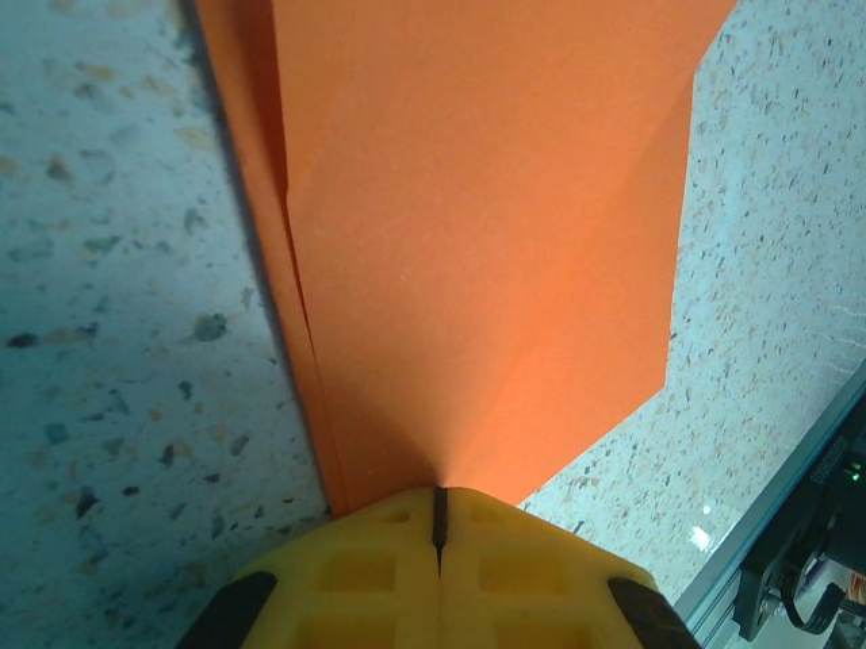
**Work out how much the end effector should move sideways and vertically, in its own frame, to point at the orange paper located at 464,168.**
0.1 inches right, 2.3 inches up.

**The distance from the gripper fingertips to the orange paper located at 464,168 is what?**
About 2.3 inches.

